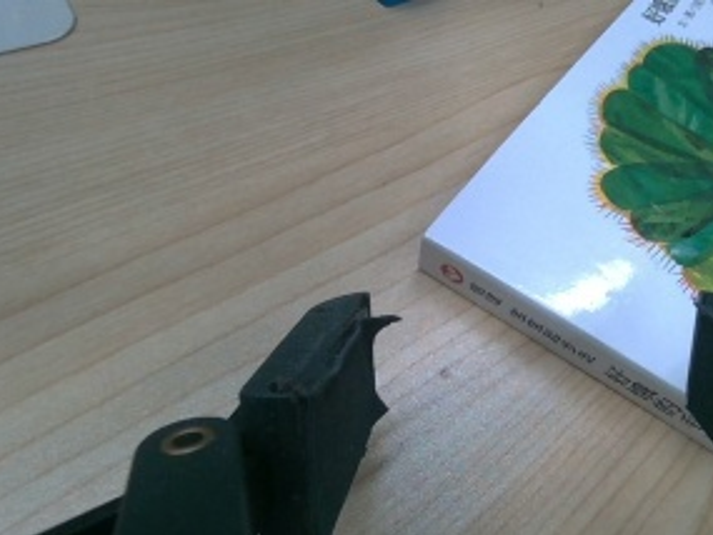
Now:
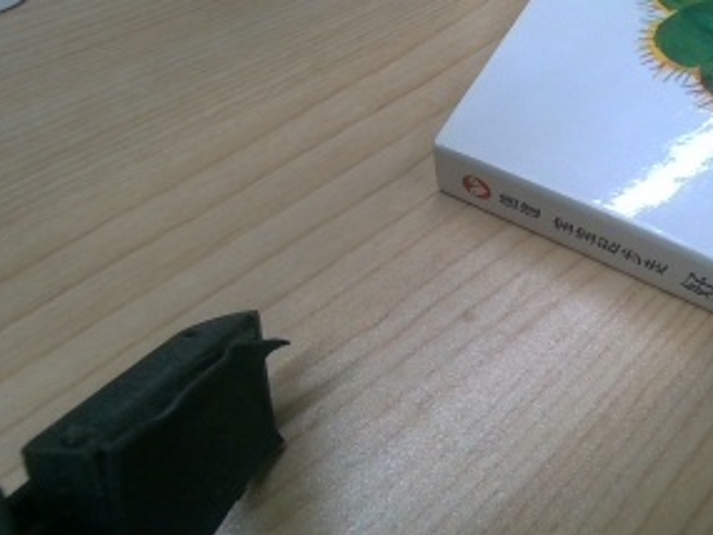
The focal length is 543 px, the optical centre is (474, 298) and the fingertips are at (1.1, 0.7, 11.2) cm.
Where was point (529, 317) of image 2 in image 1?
[490, 381]
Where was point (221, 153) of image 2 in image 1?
[243, 207]
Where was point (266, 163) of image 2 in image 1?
[282, 221]
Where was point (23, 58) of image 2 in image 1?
[61, 93]
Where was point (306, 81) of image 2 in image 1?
[320, 151]
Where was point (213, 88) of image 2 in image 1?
[238, 146]
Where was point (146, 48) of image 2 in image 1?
[177, 100]
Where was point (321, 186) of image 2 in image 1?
[329, 248]
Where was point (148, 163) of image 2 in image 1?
[176, 208]
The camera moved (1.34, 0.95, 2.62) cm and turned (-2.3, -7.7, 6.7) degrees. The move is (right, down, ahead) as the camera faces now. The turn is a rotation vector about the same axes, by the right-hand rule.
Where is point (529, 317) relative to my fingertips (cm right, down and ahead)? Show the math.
Same point in image 1: (490, 381)
Lens distortion: small
Corrected for the turn = (490, 381) rotated by (2.3, 7.7, -6.7) degrees = (572, 353)
Shift in x = 572 - 529 = 43 px
Pixels from centre = 572 - 474 = 98 px
Depth = (focal length * move right - pixels from centre * move ahead) / shift = (543 * 1.34 - 98 * 2.62) / 43 = (727.62 - 256.76) / 43 = 470.86 / 43 = 11.0 cm
Right of the camera = (x - centre x) * depth / focal length = (529 - 474) * 11.0 / 543 = 1.1 cm
Down from the camera = (y - centre y) * depth / focal length = (317 - 298) * 11.0 / 543 = 0.4 cm
Offset = (right, down, depth) - fingertips = (1.1, 0.4, 11.0) - (1.1, 0.7, 11.2) = (0.0, -0.3, -0.2) cm
Would the fingertips close on that exact spot? yes
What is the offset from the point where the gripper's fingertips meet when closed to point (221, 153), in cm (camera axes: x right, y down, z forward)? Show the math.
Same point in image 1: (243, 207)
Lens distortion: small
Corrected for the turn = (243, 207) rotated by (2.3, 7.7, -6.7) degrees = (314, 212)
Shift in x = 314 - 221 = 93 px
Pixels from centre = 314 - 474 = -160 px
Depth = (focal length * move right - pixels from centre * move ahead) / shift = (543 * 1.34 - (-160) * 2.62) / 93 = (727.62 - (-419.2)) / 93 = 1146.82 / 93 = 12.3 cm
Right of the camera = (x - centre x) * depth / focal length = (221 - 474) * 12.3 / 543 = -5.7 cm
Down from the camera = (y - centre y) * depth / focal length = (153 - 298) * 12.3 / 543 = -3.3 cm
Offset = (right, down, depth) - fingertips = (-5.7, -3.3, 12.3) - (1.1, 0.7, 11.2) = (-6.8, -4.0, 1.1) cm
Would the fingertips close on that exact spot? no
